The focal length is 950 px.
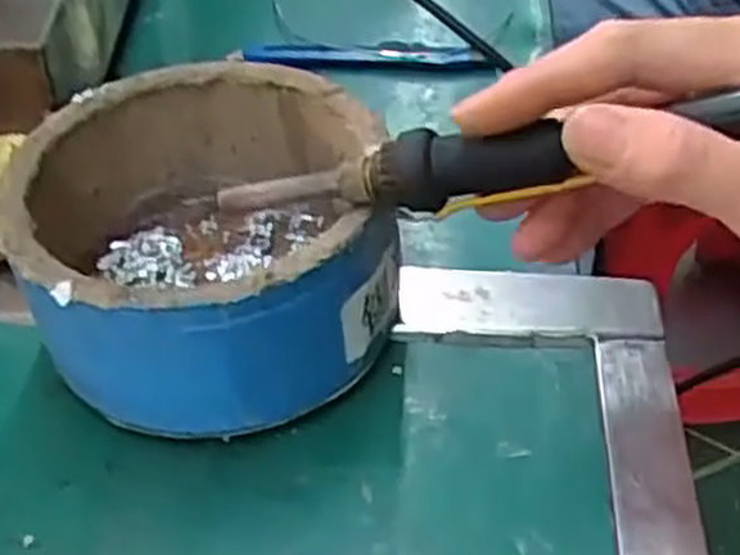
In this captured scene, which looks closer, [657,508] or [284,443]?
[657,508]

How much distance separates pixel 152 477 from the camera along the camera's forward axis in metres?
0.294

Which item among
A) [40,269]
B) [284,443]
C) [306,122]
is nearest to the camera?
[40,269]

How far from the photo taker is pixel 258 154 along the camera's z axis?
1.194 feet

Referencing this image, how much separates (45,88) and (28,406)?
126 mm

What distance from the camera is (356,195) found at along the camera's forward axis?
27.7cm

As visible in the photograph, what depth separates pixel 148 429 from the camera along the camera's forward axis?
0.982ft

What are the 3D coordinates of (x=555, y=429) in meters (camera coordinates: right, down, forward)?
(0.059, 0.048, 0.299)

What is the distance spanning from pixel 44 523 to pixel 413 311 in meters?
0.136

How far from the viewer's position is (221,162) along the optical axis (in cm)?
36.6

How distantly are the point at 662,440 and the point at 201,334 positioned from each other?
0.147m

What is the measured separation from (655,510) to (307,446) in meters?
0.107

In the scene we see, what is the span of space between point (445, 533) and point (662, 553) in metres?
0.061

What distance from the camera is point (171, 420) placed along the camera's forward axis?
293 mm

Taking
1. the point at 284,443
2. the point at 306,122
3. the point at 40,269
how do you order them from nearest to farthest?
the point at 40,269 < the point at 284,443 < the point at 306,122

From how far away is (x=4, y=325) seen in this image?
33.9 centimetres

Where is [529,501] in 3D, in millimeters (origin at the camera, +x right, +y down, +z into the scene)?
(48, 67, 281)

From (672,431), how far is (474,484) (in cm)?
6.8

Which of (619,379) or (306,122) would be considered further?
(306,122)

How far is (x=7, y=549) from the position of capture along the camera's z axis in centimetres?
28.0

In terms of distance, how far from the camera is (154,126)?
0.349 metres

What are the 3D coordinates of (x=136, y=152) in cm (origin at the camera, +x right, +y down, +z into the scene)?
(-8.6, -4.6, 35.4)

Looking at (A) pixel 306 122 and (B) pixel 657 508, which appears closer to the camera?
(B) pixel 657 508
